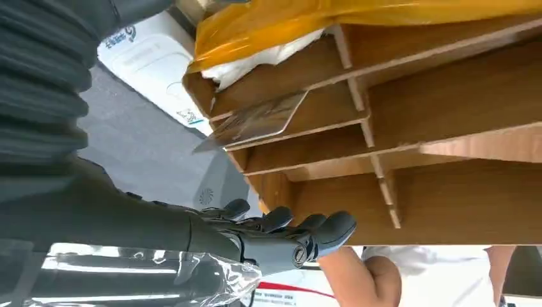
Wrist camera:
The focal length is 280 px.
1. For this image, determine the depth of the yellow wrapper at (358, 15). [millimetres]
126
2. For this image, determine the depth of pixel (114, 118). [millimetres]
1822
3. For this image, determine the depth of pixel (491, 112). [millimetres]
139
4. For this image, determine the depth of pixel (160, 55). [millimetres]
210
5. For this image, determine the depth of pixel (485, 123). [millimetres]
138
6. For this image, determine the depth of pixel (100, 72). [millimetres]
1438
